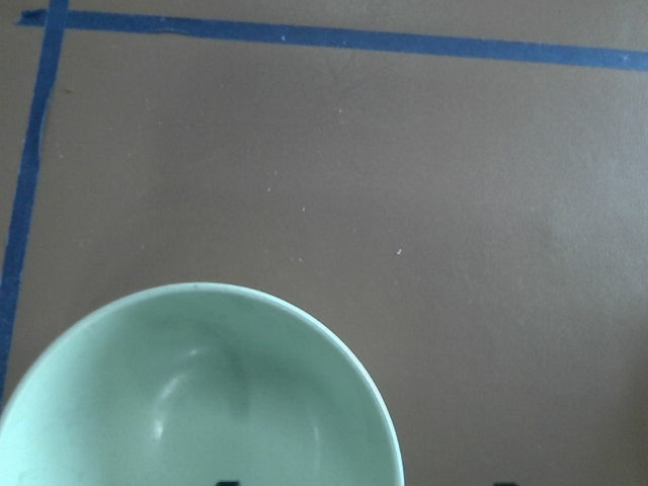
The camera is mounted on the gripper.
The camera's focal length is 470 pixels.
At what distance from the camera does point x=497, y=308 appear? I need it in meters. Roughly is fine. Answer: About 0.21 meters from the camera.
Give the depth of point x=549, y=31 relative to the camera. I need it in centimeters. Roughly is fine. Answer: Estimated at 23 centimeters.
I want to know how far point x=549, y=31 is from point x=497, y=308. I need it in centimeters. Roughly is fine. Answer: Approximately 14 centimeters.
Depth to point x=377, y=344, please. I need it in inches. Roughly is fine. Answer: Roughly 8 inches from the viewpoint.
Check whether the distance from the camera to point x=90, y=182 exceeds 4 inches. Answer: Yes.
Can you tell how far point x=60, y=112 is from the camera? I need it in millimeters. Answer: Depth: 224 millimeters.
